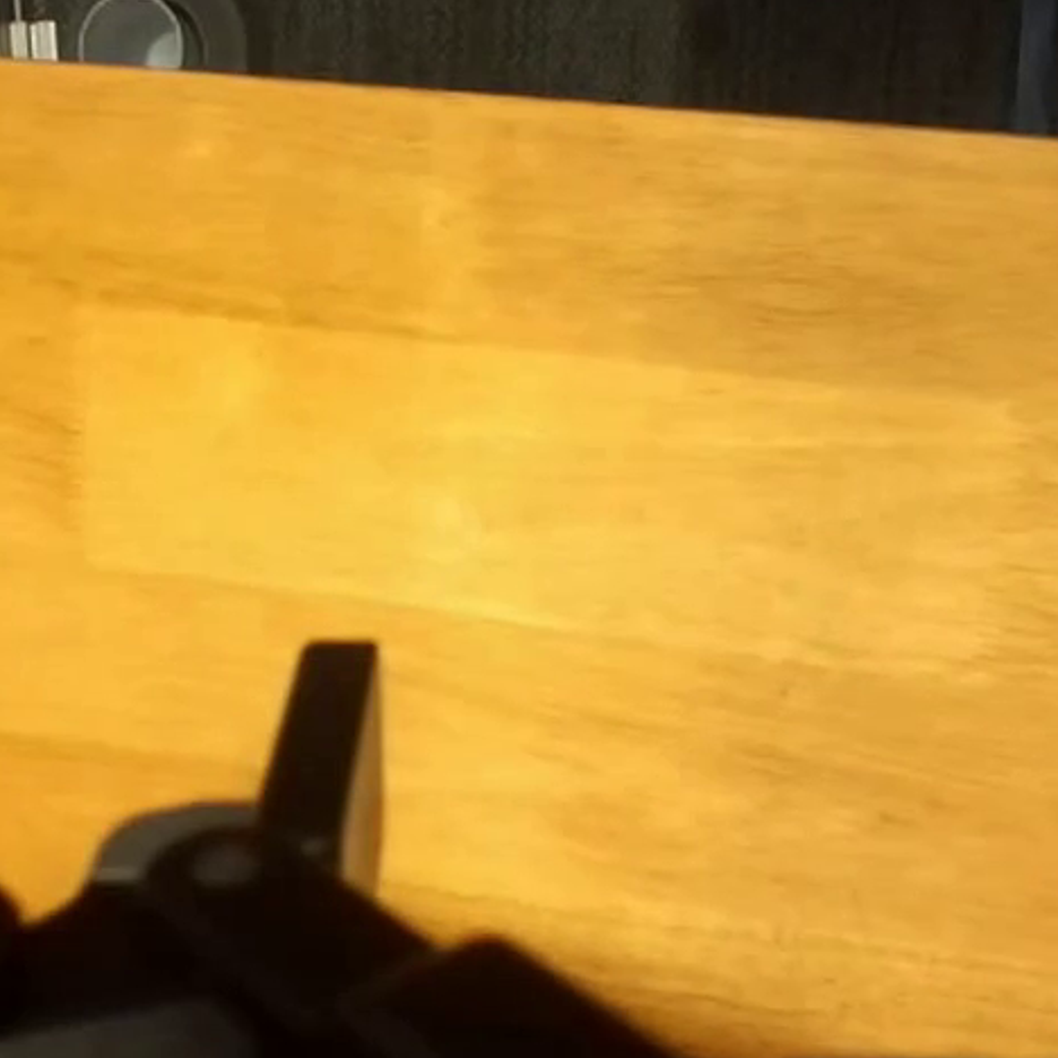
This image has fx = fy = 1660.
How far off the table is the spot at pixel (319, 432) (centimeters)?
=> About 0.0 cm
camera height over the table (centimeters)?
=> About 44.6 cm
